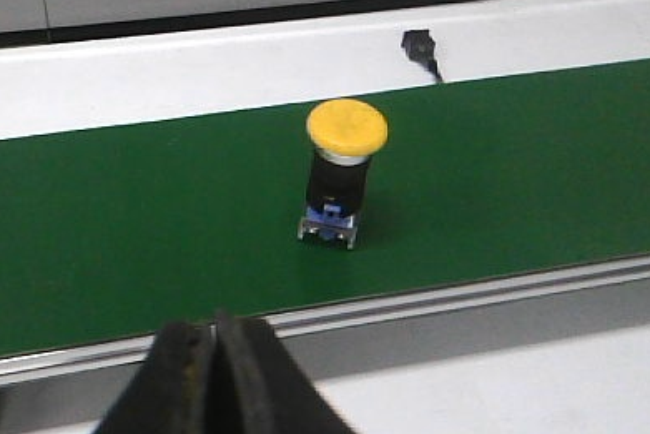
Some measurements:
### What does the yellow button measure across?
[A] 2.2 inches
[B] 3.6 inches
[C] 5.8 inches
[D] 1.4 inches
[D] 1.4 inches

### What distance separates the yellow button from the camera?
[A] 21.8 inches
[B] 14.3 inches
[B] 14.3 inches

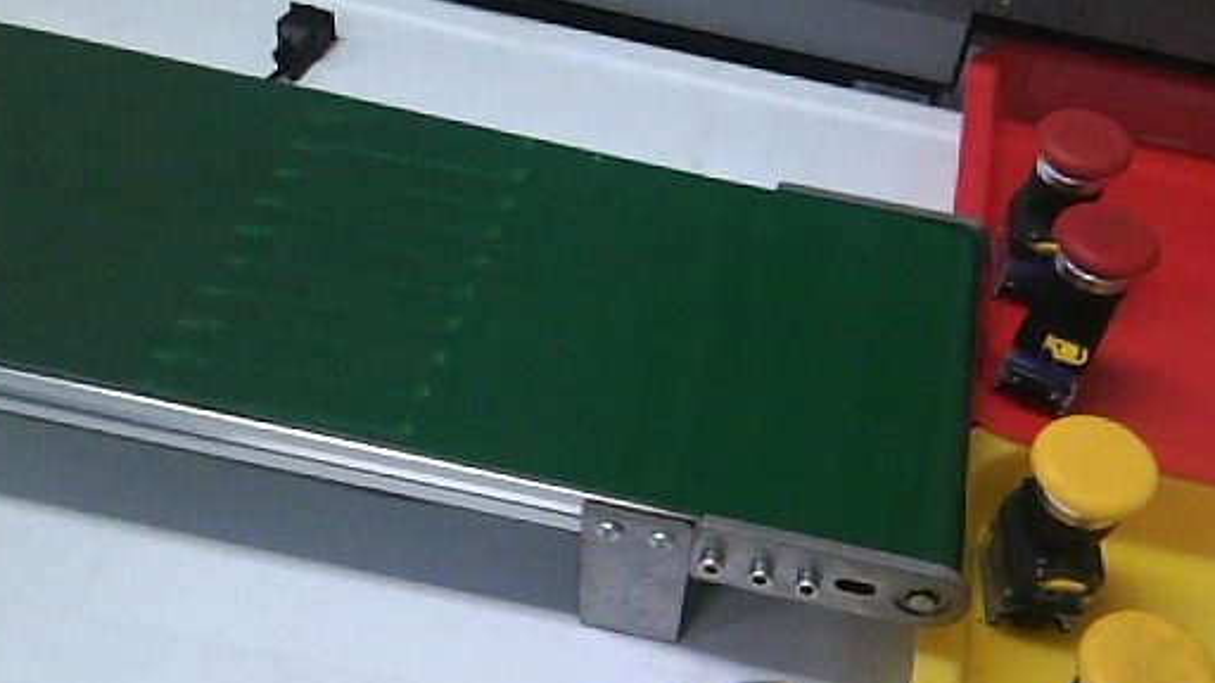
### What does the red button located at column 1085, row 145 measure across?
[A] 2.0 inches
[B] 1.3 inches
[B] 1.3 inches

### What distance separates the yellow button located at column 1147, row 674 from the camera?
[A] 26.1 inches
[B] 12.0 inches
[B] 12.0 inches

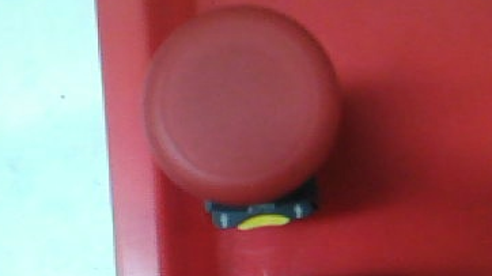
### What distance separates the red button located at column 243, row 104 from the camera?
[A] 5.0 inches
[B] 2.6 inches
[A] 5.0 inches

